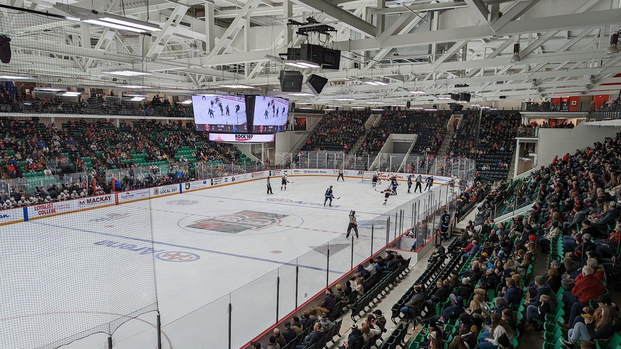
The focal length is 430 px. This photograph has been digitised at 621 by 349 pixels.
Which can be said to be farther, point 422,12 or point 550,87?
point 550,87

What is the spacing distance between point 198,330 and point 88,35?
349 inches

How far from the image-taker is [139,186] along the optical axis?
72.4 feet

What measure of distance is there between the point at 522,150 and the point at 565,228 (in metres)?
25.5

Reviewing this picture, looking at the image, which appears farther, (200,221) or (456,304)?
(200,221)

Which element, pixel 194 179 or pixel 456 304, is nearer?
pixel 456 304

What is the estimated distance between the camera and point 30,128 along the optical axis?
20062mm

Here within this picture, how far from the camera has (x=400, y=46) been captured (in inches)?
319

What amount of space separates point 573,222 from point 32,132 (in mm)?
22310

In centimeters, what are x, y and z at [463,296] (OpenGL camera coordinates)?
(277, -220, -770)

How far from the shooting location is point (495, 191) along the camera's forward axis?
20625 millimetres

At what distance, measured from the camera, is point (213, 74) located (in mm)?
16250

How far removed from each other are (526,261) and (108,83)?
905 centimetres

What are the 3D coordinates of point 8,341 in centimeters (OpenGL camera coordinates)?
(-531, -293, -750)

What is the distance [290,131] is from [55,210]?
26.6 m

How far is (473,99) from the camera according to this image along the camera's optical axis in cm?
3250

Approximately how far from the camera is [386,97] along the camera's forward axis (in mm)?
27047

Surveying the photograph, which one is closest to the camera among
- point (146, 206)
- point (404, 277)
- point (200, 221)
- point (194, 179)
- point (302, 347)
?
point (302, 347)

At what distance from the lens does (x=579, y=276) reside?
20.0 ft

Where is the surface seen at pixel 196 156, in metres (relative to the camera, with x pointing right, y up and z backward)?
(-8.13, 1.28, -30.23)

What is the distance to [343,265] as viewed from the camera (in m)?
10.0

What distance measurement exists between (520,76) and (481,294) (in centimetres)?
956

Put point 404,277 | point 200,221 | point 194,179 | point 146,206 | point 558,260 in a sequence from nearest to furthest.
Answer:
point 558,260
point 404,277
point 200,221
point 146,206
point 194,179
